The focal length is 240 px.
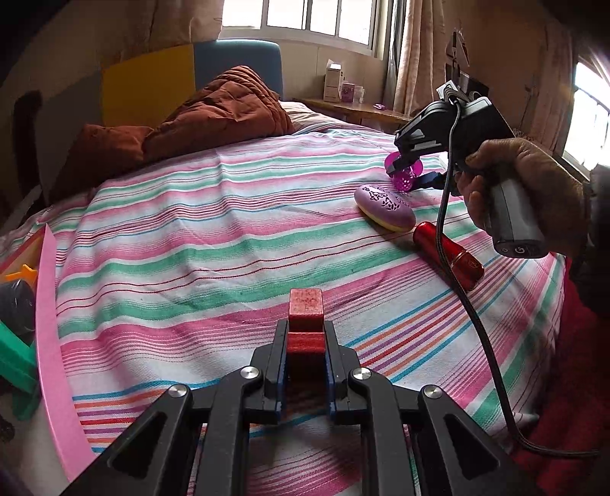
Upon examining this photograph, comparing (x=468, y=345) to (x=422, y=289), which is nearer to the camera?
(x=468, y=345)

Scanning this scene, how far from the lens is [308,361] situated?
0.313 feet

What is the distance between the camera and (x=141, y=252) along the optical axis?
16.0 centimetres

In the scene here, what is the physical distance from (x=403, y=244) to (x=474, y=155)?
105 mm

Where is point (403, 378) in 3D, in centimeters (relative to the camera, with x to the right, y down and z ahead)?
(5.3, 5.9, 10.6)

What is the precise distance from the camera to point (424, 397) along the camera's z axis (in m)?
0.062

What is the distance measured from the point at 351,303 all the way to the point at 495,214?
0.123 metres

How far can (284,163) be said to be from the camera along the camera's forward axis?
31.0 cm

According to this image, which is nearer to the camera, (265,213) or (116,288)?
(116,288)

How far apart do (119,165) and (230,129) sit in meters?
0.207

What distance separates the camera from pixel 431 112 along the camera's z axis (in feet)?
0.516

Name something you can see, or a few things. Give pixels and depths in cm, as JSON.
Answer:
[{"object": "lilac oval case", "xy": [383, 208], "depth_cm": 19.7}, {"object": "red cylinder", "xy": [450, 256], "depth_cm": 15.7}, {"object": "rust-brown quilt", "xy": [198, 115], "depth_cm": 31.9}, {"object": "striped bedspread", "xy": [214, 244], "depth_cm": 17.3}, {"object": "red block", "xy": [306, 317], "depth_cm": 10.8}]

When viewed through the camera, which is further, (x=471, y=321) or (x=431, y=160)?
(x=431, y=160)

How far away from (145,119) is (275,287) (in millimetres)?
908

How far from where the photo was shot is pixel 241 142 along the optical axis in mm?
386

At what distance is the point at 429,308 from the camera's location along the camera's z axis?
0.143 m

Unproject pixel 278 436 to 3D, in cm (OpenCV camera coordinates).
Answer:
(-1.1, 7.3, 8.1)

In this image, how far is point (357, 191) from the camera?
0.744 feet
